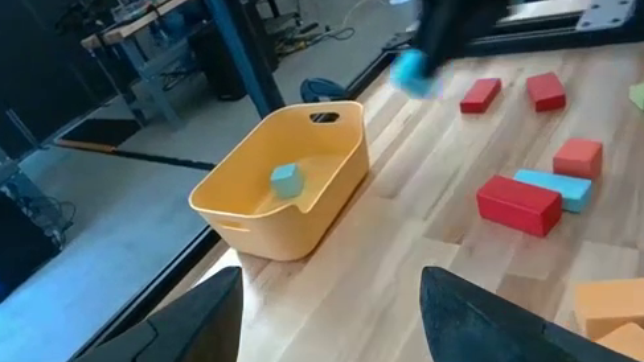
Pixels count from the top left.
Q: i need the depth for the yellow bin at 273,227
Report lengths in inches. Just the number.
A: 16.1
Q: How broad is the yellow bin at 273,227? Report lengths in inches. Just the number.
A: 8.5
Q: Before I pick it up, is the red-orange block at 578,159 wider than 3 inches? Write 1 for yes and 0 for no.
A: 0
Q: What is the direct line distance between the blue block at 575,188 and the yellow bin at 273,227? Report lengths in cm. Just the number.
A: 26.5
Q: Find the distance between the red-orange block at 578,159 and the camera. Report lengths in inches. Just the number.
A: 14.4
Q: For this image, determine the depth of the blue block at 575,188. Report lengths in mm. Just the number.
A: 358
